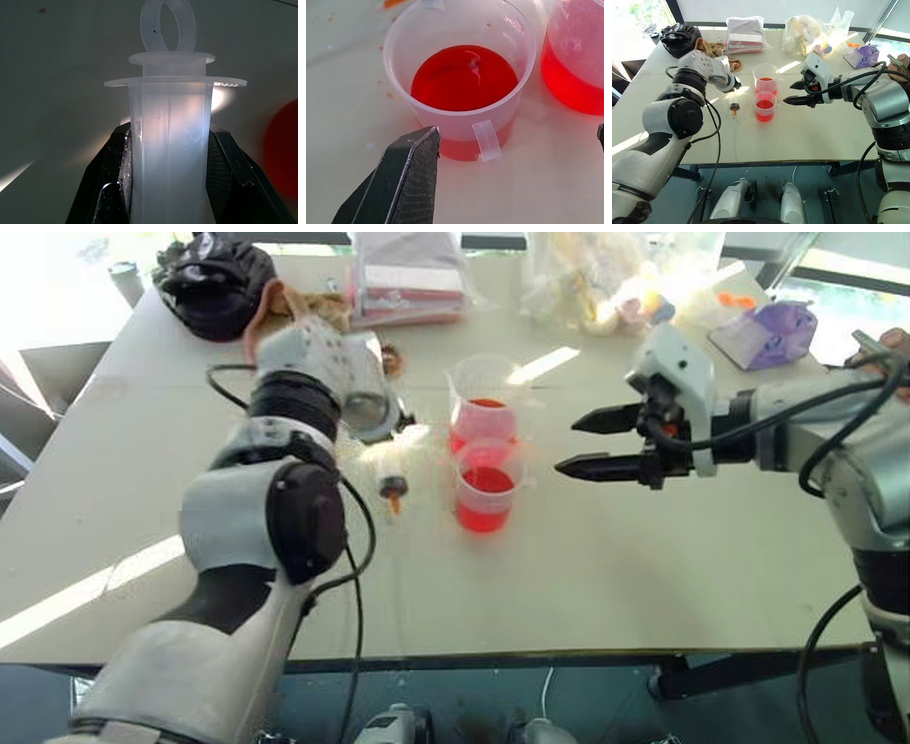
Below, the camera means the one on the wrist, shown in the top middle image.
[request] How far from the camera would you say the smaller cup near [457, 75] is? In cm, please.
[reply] Roughly 21.1 cm from the viewpoint.
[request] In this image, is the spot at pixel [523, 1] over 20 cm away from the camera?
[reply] yes
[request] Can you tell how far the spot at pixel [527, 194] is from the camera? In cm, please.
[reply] About 20.9 cm.
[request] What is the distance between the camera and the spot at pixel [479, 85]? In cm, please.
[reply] Its depth is about 20.7 cm.
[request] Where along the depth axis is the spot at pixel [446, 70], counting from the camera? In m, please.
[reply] Roughly 0.210 m.
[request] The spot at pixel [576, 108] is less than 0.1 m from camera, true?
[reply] no
